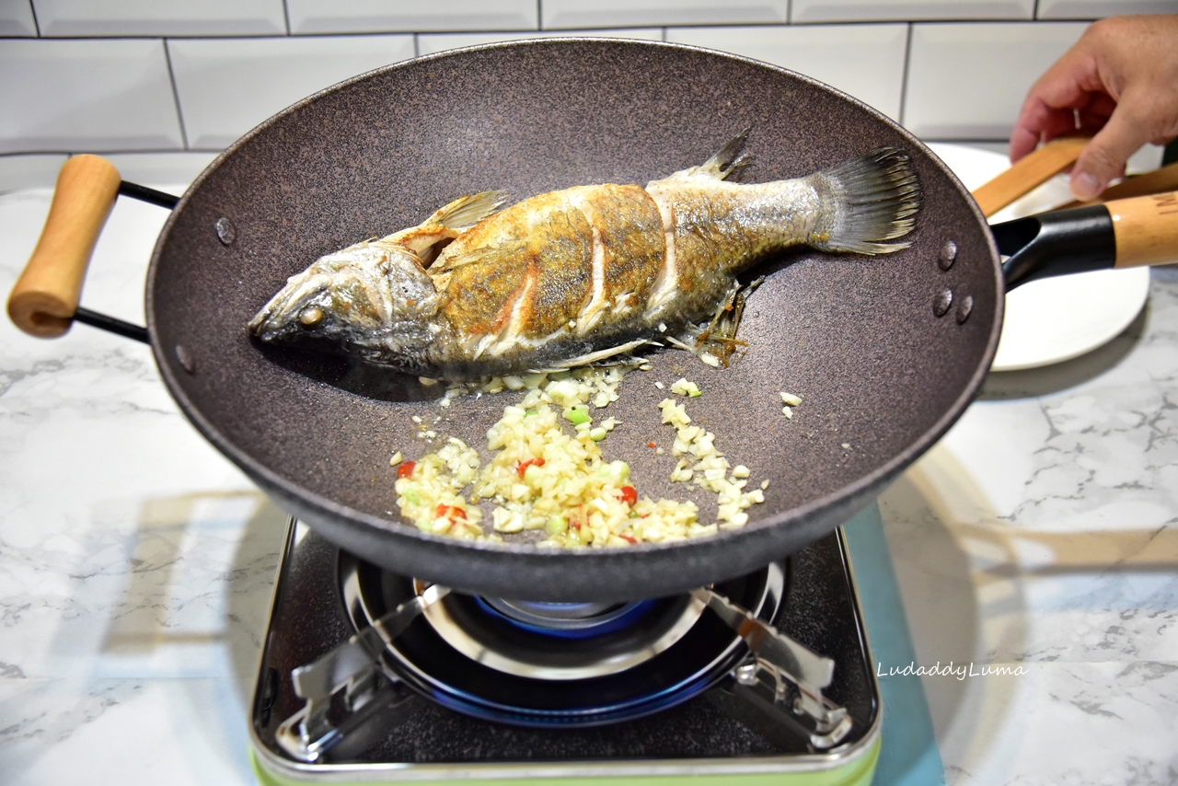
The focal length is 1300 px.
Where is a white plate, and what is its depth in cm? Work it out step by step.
Position in the image: (1052, 299)
Edge pixels: (967, 146), (1090, 352)
Apparent size = sqrt((1090 - 967)^2 + (352 - 146)^2) = 240 px
Actual size: about 12.9 cm
Depth = focal length * actual size / apparent size = 1300 * 12.9 / 240 = 69.9 cm
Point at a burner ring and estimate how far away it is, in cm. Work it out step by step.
Position in the image: (560, 652)
Edge pixels: (352, 623), (744, 655)
Apparent size = sqrt((744 - 352)^2 + (655 - 623)^2) = 393 px
Actual size: about 15.7 cm
Depth = focal length * actual size / apparent size = 1300 * 15.7 / 393 = 51.9 cm
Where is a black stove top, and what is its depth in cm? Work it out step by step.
Position in the image: (559, 677)
Edge pixels: (261, 668), (870, 673)
Apparent size = sqrt((870 - 261)^2 + (673 - 668)^2) = 609 px
Actual size: about 24.0 cm
Depth = focal length * actual size / apparent size = 1300 * 24.0 / 609 = 51.2 cm
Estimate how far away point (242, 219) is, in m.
0.59
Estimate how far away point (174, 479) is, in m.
0.64
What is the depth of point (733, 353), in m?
0.63
